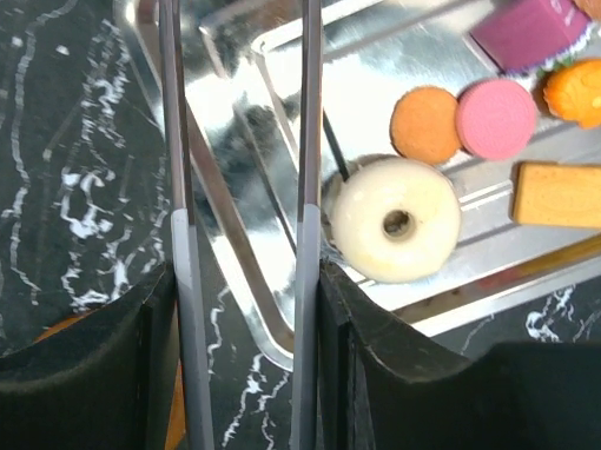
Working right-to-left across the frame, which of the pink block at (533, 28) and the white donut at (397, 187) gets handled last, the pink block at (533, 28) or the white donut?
the white donut

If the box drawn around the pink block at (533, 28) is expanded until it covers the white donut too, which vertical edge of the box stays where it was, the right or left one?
right

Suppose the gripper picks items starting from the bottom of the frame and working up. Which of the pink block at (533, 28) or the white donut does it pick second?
the pink block

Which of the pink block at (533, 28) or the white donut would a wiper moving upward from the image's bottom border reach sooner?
the white donut

